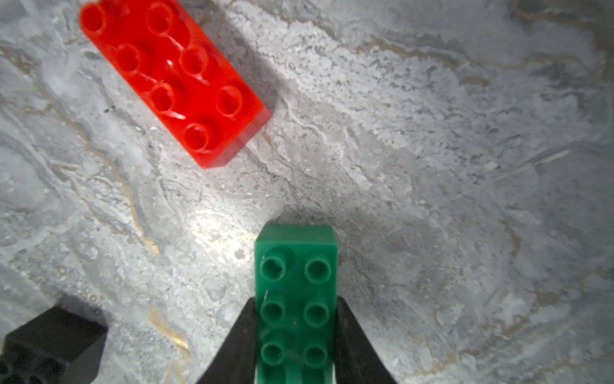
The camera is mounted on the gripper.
> What distance is there between pixel (361,347) and pixel (184,322)? Measure in centimetres. Reply in plain English.
In the real scene, pixel (361,347) and pixel (184,322) are separated by 8.9cm, point to point.
> the depth at pixel (193,206)? Measure in centimetres. Reply in plain English.
The z-distance from the camera to pixel (193,206) is 10.0cm.
> How far does pixel (471,310) lie from the point of view of this shot? Measure in centimetres. Reply in plain English.
The distance from the camera to pixel (471,310) is 10.3cm.
> Please tell me the depth of pixel (184,322) as seen from the camera. Measure in centimetres. Reply in plain English.
Along the camera's viewing axis, pixel (184,322) is 10.7cm out.
> Depth-wise, pixel (401,52) or pixel (361,347): which comes first? Reply in plain English.
Between pixel (401,52) and pixel (361,347), the lens is nearest to pixel (361,347).
> Find the distance between pixel (228,180) and the camera. Measure in centimetres. Reply in plain English.
Relative to the camera, pixel (228,180) sits at a depth of 9.8cm.
